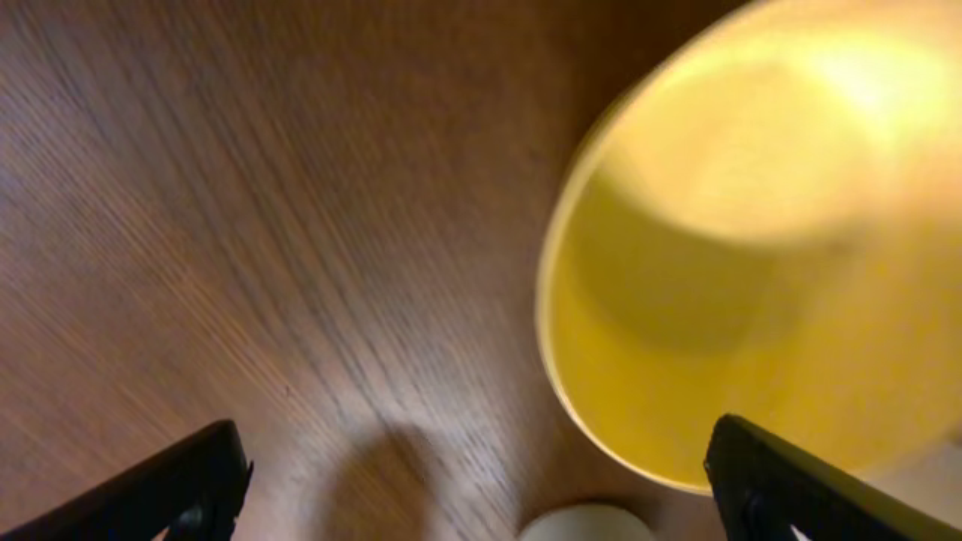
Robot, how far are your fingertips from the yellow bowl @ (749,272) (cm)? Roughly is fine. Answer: 10 cm
